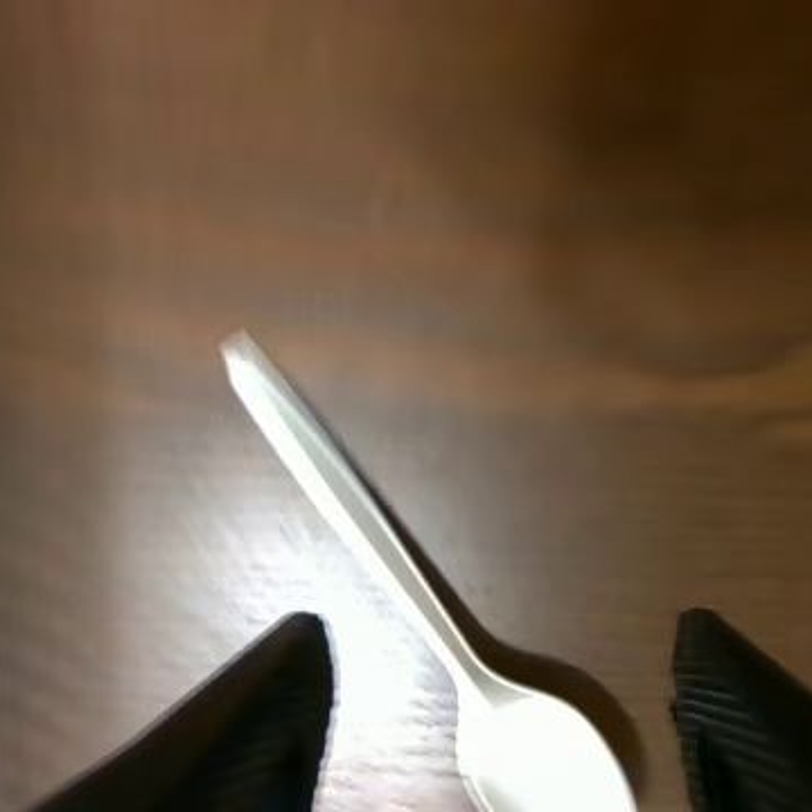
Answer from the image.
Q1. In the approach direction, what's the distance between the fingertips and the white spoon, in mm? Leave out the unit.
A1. 69

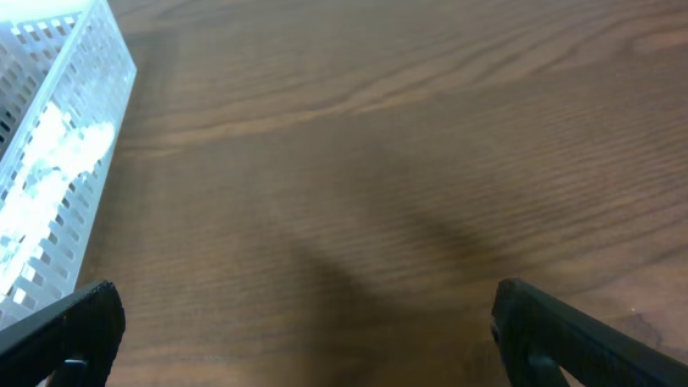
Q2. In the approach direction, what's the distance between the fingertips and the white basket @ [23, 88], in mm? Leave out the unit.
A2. 312

